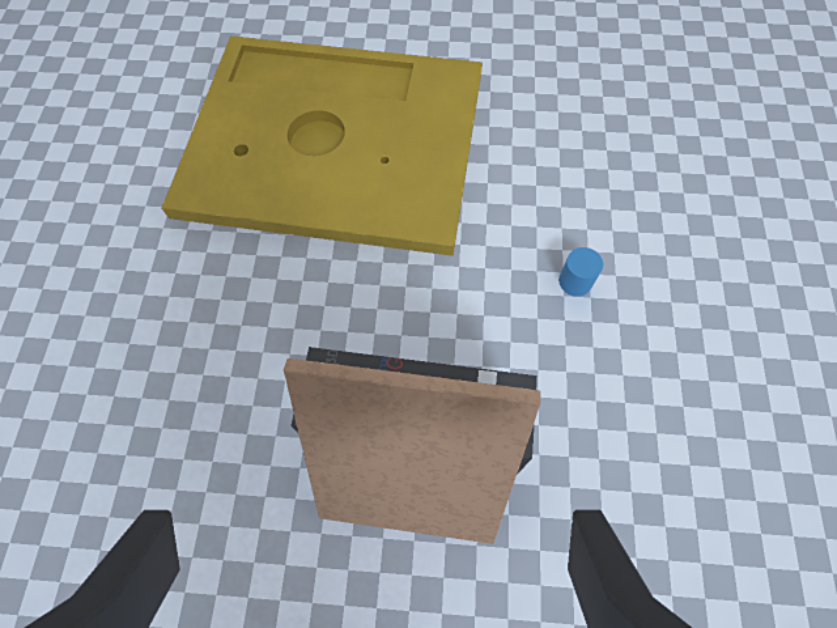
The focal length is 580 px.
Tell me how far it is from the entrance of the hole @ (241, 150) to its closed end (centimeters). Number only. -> 0.7
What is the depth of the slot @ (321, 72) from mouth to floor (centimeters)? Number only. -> 0.5
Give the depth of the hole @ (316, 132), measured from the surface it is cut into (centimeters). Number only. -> 1.0
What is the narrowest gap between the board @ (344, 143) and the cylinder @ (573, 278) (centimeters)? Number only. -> 6.5
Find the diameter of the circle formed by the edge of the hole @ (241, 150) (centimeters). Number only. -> 1.0
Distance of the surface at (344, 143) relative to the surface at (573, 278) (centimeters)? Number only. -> 17.1
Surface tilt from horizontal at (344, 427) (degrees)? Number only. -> 71
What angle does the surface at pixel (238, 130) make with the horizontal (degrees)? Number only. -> 0
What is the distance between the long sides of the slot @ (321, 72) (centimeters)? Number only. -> 3.5
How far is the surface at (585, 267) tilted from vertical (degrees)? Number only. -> 90
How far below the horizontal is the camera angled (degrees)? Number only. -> 66
